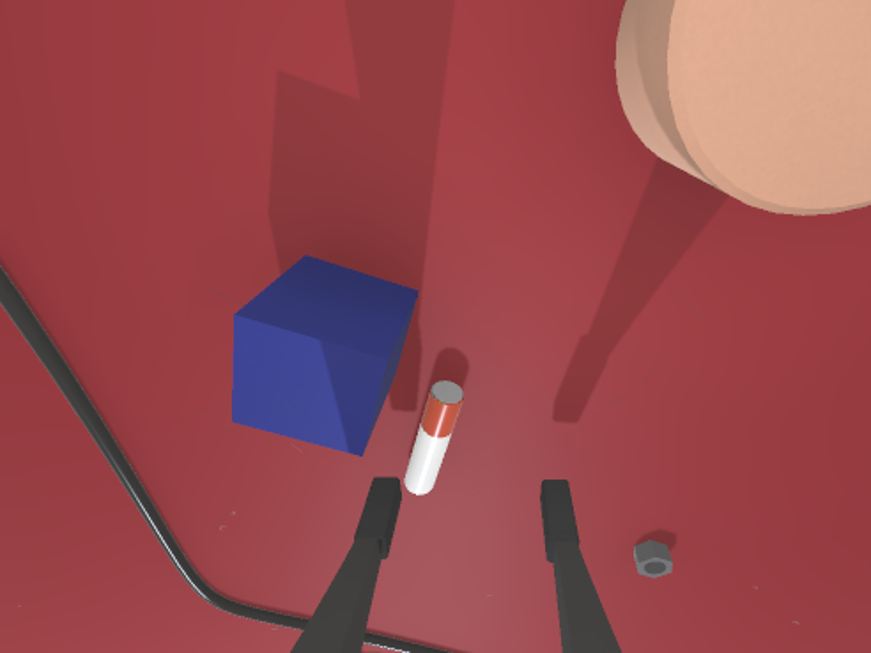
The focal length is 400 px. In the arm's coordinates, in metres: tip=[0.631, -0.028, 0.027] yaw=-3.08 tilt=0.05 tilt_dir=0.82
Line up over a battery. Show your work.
Battery: pixel (434, 436)
Going straight down, the gripper lands at: (475, 447)
Gap right in the picture: about -0.012 m
Gap up in the picture: about 0.017 m
Picture right, in the arm's axes = (cos(yaw), sin(yaw)) = (cos(-3.08), sin(-3.08)) = (-0.998, -0.062)
Picture up, in the arm's axes = (-sin(yaw), cos(yaw)) = (0.062, -0.998)
Move = gap right * picture right + gap up * picture up = -0.012 * (-0.998, -0.062) + 0.017 * (0.062, -0.998) = (0.013, -0.016) m
New position = tip + move = (0.631, -0.028) + (0.013, -0.016) = (0.644, -0.044) m
Distance to move = sqrt(0.013^2 + (-0.016)^2) = 0.021 m
Lined up already (within 0.02 m)? 0.021 >= 0.02, so no
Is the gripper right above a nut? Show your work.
Nut: pixel (648, 554)
Going straight down, the gripper lands at: (475, 447)
Gap right in the picture: about 0.067 m
Gap up in the picture: about -0.049 m
Picture right, in the arm's axes = (cos(yaw), sin(yaw)) = (cos(-3.08), sin(-3.08)) = (-0.998, -0.062)
Picture up, in the arm's axes = (-sin(yaw), cos(yaw)) = (0.062, -0.998)
Move = gap right * picture right + gap up * picture up = 0.067 * (-0.998, -0.062) + (-0.049) * (0.062, -0.998) = (-0.070, 0.045) m
New position = tip + move = (0.631, -0.028) + (-0.070, 0.045) = (0.561, 0.017) m
Distance to move = sqrt((-0.070)^2 + 0.045^2) = 0.083 m
Lined up (within 0.02 m)? 0.083 >= 0.02, so no
